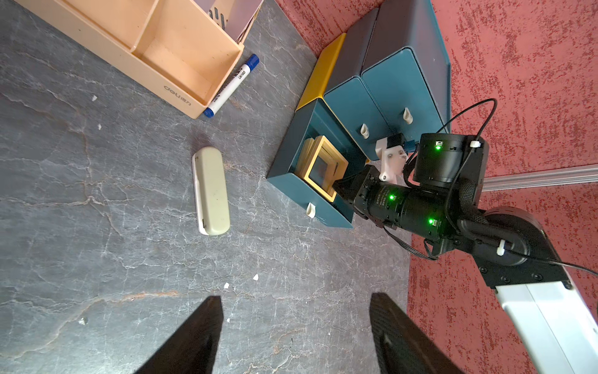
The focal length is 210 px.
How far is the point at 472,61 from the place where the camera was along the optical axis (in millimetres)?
448

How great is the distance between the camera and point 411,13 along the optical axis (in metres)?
0.310

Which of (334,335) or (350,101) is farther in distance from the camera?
(334,335)

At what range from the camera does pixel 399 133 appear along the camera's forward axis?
36.5 centimetres

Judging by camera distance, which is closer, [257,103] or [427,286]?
[257,103]

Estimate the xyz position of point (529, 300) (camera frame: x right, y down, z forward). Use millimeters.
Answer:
(215, 99, 193)

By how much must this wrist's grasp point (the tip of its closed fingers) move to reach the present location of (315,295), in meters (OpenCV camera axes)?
(0.038, 0.154, 0.320)

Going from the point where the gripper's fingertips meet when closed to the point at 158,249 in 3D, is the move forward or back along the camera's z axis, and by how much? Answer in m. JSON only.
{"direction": "forward", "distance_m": 0.154}

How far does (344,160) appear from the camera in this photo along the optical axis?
0.428 m

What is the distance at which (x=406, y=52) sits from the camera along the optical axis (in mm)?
275

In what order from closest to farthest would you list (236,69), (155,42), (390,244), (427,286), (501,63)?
(155,42), (236,69), (501,63), (390,244), (427,286)

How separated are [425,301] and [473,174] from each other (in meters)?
0.662

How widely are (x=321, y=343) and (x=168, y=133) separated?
436mm

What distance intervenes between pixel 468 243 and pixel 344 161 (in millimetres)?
249

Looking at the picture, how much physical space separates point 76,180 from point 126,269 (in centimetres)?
9.8

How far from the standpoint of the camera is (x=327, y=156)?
45.4cm

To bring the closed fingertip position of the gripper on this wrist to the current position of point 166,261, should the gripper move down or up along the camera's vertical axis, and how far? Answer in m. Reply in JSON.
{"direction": "down", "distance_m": 0.036}

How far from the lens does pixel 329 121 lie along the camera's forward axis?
47.0 centimetres

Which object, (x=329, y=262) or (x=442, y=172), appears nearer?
(x=442, y=172)

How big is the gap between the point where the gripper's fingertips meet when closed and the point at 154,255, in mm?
226

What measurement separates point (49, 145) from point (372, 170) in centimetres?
37.5

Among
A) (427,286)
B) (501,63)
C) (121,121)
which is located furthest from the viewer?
(427,286)

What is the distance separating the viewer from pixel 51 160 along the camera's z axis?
0.199m

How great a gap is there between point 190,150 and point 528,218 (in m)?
0.389

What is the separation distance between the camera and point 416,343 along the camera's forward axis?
6.4 centimetres

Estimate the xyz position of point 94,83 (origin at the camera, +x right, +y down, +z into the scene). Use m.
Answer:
(-0.220, -0.104, 0.227)

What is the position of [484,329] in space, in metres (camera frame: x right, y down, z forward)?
(0.532, 0.383, 0.593)
